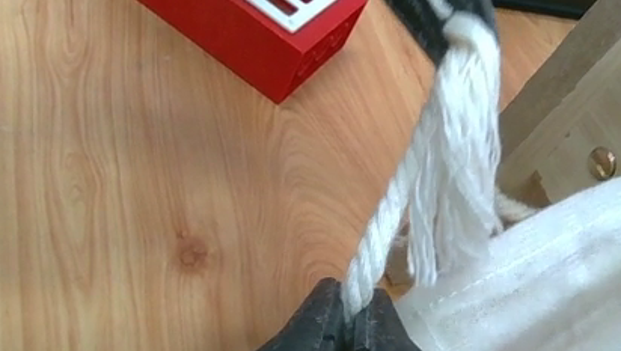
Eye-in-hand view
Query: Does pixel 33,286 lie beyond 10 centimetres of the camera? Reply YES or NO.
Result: YES
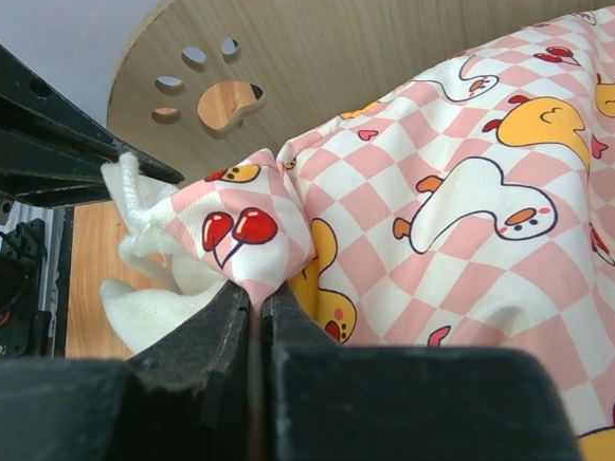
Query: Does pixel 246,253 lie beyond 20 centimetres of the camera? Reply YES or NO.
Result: NO
